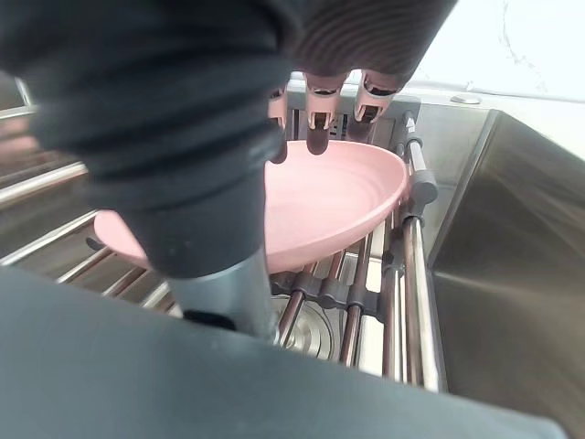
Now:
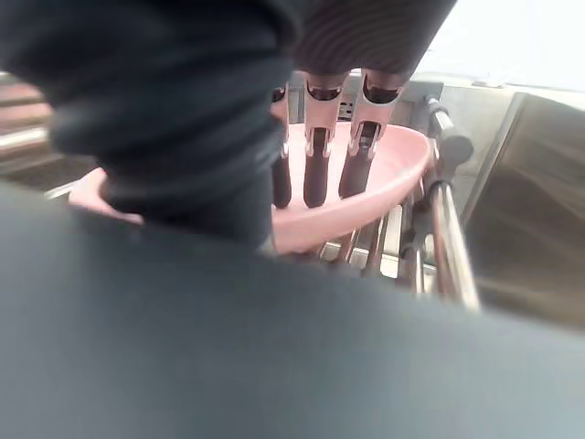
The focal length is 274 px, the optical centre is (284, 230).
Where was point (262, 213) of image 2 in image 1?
on the gripper
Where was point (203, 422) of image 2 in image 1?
out of view
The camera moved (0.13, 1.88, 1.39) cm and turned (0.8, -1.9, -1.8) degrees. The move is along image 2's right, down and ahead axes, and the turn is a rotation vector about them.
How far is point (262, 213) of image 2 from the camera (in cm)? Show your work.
Match in image 1: it moves with the camera, so can't triangulate
Depth by eye ≈ 7.0 cm
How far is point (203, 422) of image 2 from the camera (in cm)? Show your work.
Match in image 1: out of view, so can't triangulate
Depth by eye ≈ 3.7 cm
